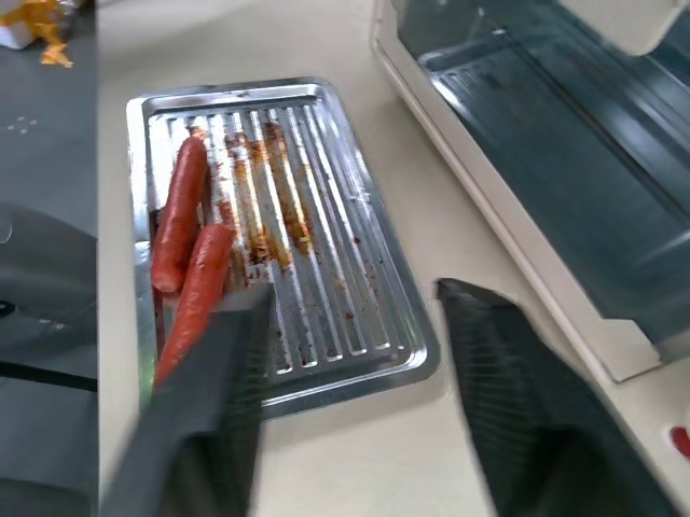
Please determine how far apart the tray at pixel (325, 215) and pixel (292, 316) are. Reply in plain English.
Somewhere around 7.6 cm.
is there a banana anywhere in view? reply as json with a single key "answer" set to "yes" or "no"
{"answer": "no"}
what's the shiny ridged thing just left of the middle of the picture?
it's a metal tray with brown stains on it.
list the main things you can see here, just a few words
two sausages, metal tray, pale-framed dark container, black gripper fingers
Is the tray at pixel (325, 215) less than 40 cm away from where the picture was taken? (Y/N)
Y
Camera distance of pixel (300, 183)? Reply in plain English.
The depth is 30.1 cm.
